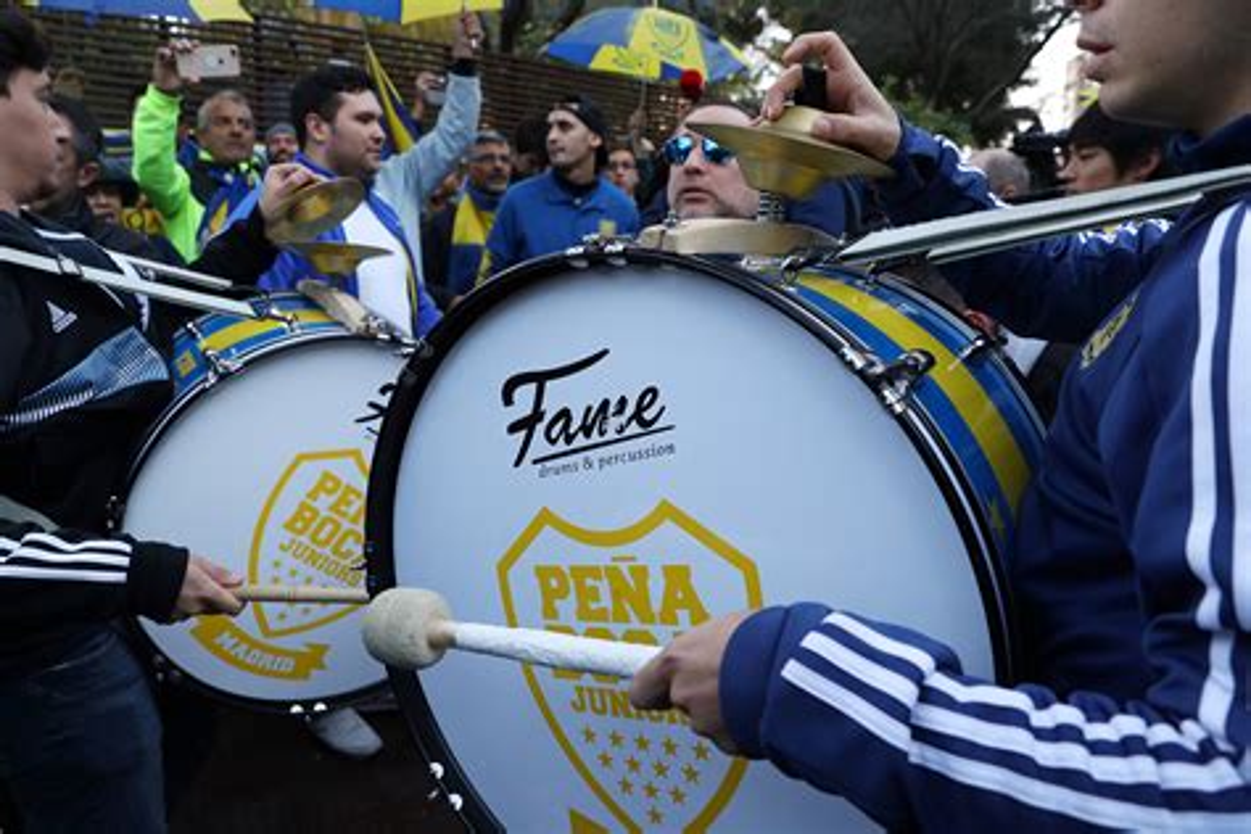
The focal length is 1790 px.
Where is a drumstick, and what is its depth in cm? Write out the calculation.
Position in the image: (436, 634)
Endpoints: (362, 624), (658, 653)
Apparent size = sqrt((658 - 362)^2 + (653 - 624)^2) = 297 px
True size ≈ 27.5 cm
Depth = focal length * true size / apparent size = 1790 * 27.5 / 297 = 165.7 cm
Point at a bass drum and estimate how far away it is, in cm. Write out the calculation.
Position in the image: (265, 497)
Endpoints: (265, 708), (275, 296)
Apparent size = sqrt((275 - 265)^2 + (708 - 296)^2) = 412 px
True size ≈ 55.3 cm
Depth = focal length * true size / apparent size = 1790 * 55.3 / 412 = 240.3 cm
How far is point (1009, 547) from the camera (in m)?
1.630
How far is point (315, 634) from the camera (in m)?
2.441
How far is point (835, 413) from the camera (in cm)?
169.3
